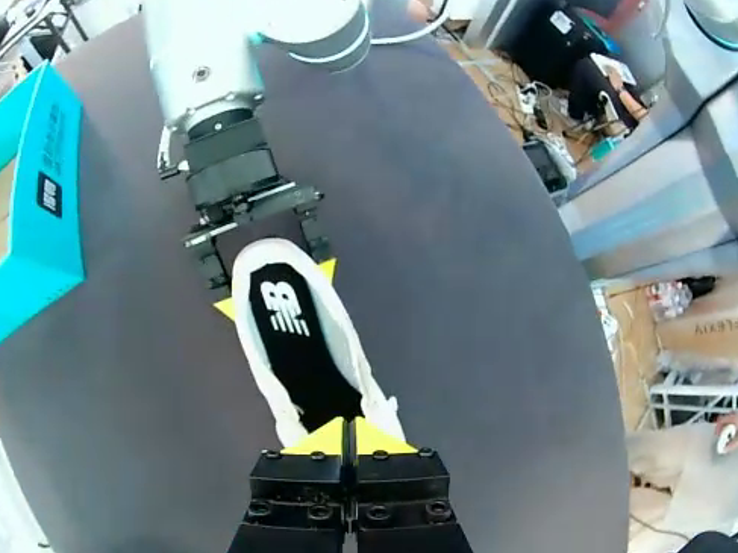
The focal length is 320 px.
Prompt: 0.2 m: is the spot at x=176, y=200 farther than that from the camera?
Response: Yep.

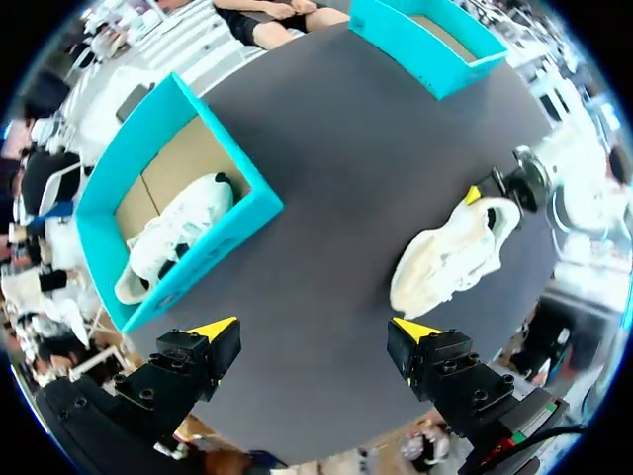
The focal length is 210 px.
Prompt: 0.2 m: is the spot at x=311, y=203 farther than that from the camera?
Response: Yep.

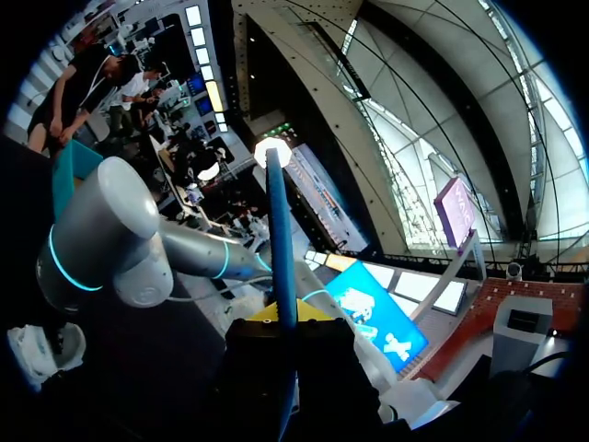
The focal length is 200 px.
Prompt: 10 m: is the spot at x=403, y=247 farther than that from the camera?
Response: Nope.

